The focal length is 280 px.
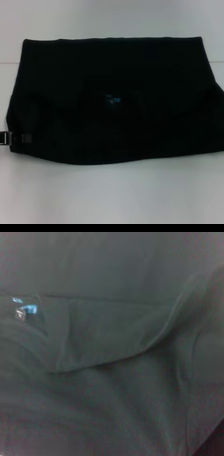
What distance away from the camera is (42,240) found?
40.5cm

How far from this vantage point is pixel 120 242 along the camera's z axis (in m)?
0.340

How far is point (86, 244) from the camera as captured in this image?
0.364 m

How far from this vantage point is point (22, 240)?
0.424 m

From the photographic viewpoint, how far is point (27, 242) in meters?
0.418

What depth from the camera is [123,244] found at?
1.104 feet

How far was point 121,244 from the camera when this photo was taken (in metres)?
0.338

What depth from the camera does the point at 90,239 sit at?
0.363m
